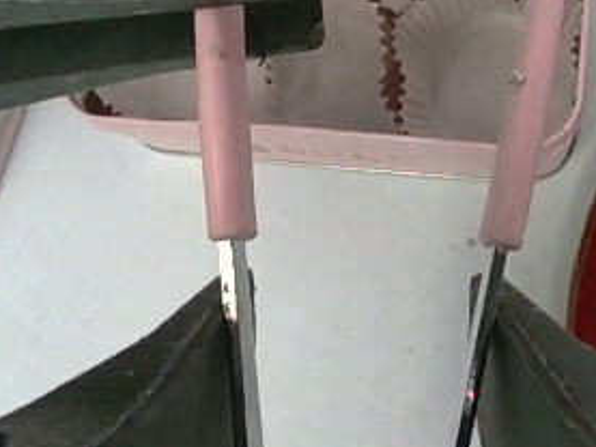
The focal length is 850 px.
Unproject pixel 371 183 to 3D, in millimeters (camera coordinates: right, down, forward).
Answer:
(28, -15, 323)

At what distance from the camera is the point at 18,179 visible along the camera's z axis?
14.34 inches

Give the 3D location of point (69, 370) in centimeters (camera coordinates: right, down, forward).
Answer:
(-9.1, 5.9, 34.8)

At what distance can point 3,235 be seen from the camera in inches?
14.29

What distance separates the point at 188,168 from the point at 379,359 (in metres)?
0.108

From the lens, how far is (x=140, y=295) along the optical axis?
1.125 feet

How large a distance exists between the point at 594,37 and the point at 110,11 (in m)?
0.237

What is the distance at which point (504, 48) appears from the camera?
0.299m

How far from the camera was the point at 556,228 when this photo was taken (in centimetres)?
30.1

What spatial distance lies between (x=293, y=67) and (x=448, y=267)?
93mm

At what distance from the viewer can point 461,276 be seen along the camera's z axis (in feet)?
1.014

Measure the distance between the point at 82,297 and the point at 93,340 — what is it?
1.8 centimetres

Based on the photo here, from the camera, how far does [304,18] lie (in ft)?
0.434

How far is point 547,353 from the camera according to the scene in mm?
102

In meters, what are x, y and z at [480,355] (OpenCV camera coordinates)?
(0.030, 0.022, 0.138)

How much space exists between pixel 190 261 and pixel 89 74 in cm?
20.1

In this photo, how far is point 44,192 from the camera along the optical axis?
36.0cm

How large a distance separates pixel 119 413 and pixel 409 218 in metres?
0.239
